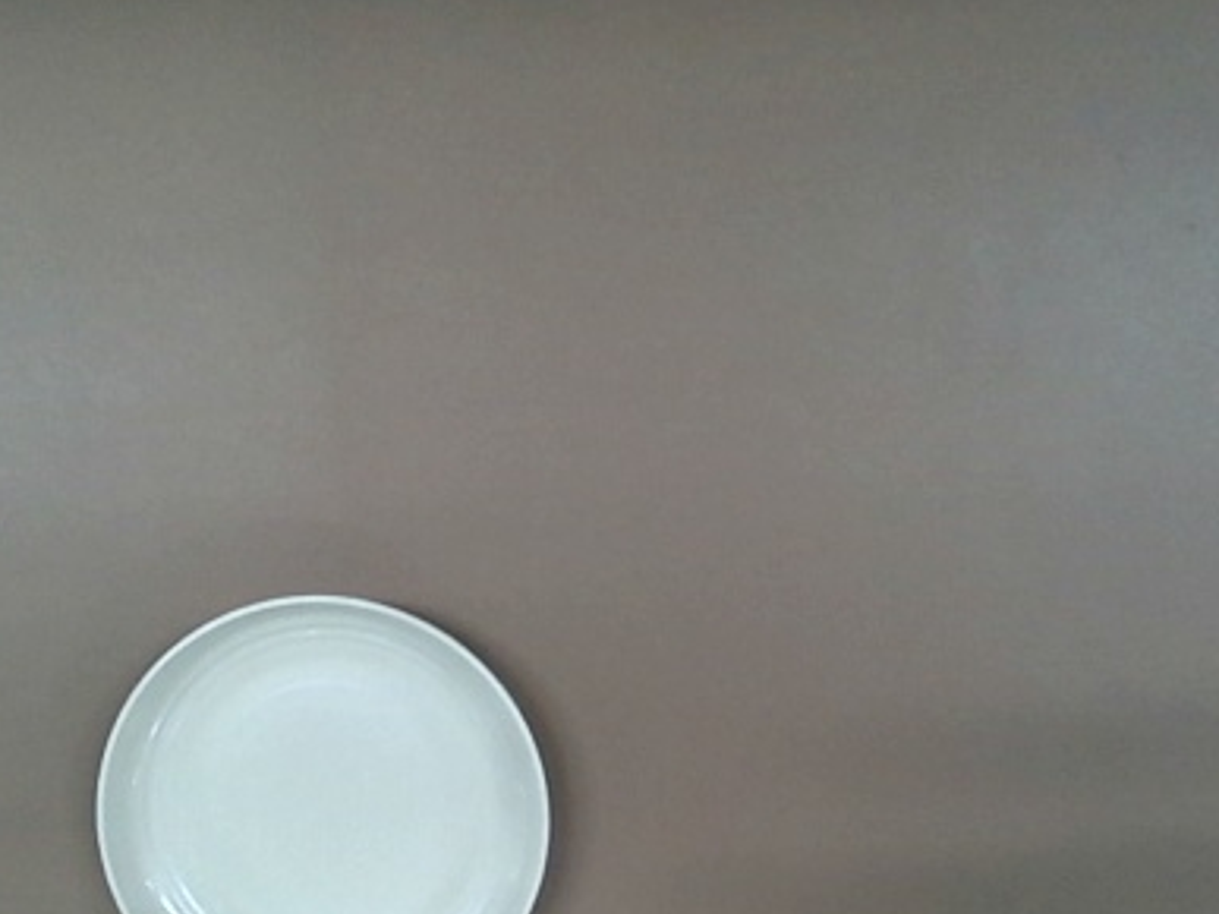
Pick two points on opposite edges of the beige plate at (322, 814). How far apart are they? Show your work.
Actual size: about 20.1 cm
Edge pixels: (96, 817), (549, 817)
Apparent size = 549 - 96 = 453 px
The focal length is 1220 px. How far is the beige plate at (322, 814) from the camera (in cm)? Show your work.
Depth = focal length * actual size / apparent size = 1220 * 20.1 / 453 = 54.1 cm
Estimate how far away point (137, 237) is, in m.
0.532
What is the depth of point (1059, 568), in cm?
53.7
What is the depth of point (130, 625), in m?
0.551
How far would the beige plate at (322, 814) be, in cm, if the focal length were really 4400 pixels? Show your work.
Depth = focal length * actual size / apparent size = 4400 * 20.1 / 453 = 195.2 cm
